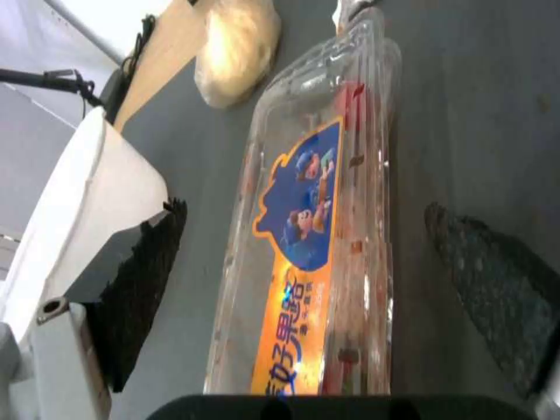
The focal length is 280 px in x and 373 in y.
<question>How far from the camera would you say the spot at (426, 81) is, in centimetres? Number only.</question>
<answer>16.1</answer>
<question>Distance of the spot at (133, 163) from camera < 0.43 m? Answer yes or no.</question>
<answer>Yes</answer>
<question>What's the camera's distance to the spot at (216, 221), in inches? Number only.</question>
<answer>9.7</answer>
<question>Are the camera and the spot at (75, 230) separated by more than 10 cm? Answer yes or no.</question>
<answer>Yes</answer>
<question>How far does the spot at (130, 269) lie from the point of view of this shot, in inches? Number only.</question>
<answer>3.2</answer>
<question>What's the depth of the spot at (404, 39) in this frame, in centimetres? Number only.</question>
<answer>18.0</answer>
